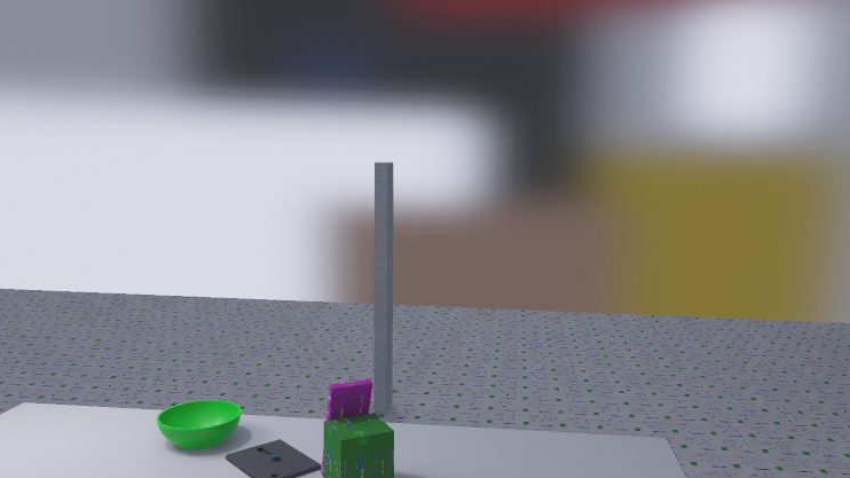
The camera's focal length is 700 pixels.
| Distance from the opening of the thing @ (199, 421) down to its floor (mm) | 46 |
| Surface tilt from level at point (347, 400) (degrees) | 74 |
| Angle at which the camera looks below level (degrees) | 7 |
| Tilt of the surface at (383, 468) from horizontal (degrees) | 90 |
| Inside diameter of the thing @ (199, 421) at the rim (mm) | 131 |
